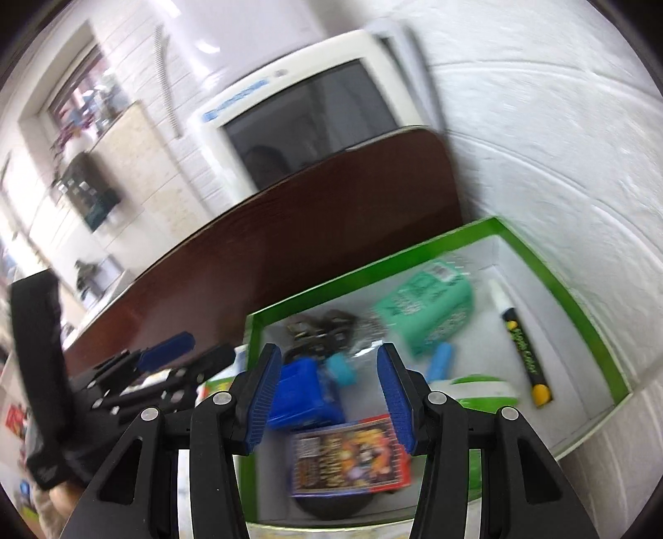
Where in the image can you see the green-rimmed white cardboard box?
(576,310)

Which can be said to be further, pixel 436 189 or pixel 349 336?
pixel 349 336

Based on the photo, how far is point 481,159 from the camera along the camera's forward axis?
189 millimetres

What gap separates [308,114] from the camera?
20.8 cm

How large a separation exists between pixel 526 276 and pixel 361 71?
0.831 ft

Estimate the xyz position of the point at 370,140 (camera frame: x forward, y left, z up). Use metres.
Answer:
(0.186, -0.034, 0.117)

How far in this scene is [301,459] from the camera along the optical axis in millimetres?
164

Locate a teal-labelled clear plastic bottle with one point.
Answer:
(426, 308)

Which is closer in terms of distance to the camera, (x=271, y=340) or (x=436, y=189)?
(x=436, y=189)

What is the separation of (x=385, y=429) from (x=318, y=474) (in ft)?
0.20

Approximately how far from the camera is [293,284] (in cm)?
26.5

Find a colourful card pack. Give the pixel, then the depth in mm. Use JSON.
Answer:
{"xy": [352, 455], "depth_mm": 154}

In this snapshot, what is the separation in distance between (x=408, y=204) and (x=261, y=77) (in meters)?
0.19

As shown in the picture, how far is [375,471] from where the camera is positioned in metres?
0.14

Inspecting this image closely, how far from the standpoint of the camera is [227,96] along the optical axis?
190mm

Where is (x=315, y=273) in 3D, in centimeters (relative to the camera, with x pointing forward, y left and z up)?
(26.0, 1.5, 1.0)

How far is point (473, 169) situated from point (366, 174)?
0.385 ft

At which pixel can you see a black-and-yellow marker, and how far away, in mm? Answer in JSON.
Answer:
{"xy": [523, 353], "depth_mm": 167}

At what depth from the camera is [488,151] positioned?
0.17m

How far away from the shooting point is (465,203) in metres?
0.23
